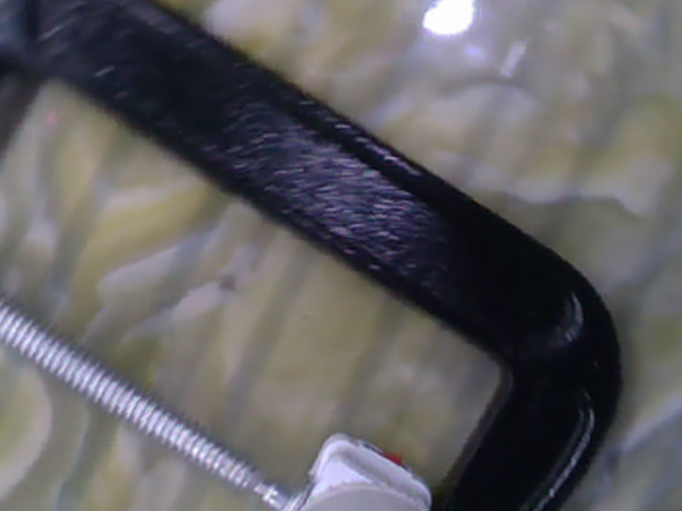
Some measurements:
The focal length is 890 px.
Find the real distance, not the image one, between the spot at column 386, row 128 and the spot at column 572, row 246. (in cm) 8.3 cm.
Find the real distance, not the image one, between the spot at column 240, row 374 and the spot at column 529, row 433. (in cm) 10.8 cm.
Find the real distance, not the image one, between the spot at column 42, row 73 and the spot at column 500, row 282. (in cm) 18.5 cm.
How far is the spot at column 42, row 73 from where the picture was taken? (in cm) 33.5 cm.
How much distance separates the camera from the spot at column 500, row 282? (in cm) 31.9 cm.
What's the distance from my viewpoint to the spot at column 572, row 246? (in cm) 33.2 cm.
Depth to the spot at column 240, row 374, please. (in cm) 33.2 cm.
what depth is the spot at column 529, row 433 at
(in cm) 31.5 cm.
